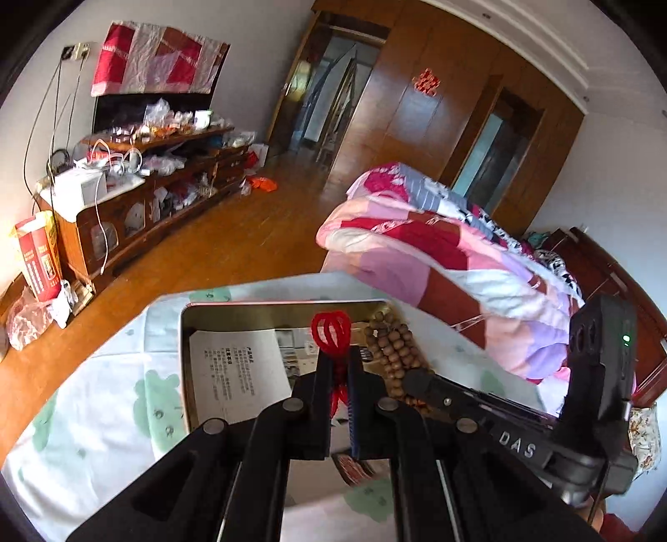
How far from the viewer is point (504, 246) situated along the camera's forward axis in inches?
45.60

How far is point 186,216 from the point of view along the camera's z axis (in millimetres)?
1266

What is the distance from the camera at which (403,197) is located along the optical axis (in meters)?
1.132

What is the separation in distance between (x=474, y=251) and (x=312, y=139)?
4.068m

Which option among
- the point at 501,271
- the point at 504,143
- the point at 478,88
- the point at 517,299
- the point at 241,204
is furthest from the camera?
the point at 504,143

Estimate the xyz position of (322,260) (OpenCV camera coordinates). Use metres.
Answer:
(-0.084, -0.163, 1.538)

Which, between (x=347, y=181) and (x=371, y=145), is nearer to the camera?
(x=371, y=145)

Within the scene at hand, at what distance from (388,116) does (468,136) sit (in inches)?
35.71

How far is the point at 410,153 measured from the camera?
251.7 centimetres

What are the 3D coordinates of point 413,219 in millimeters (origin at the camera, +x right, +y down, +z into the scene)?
(251, -221, 789)

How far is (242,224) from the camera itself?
59.13 inches

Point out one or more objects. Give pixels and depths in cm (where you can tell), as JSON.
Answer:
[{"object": "red cord ornament", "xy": [332, 329]}, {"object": "cluttered low cabinet", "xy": [138, 188], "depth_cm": 76.1}, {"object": "open pink tin box", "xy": [186, 355]}, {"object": "patchwork quilt", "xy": [438, 259]}, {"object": "wooden floor", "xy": [234, 246], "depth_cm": 131.4}]

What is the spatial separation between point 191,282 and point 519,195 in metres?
3.391

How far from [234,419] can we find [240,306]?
87 mm

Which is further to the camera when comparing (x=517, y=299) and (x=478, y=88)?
(x=478, y=88)

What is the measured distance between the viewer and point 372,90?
2171 millimetres

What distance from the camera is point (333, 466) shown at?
161 mm

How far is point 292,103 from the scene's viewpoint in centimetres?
260.6
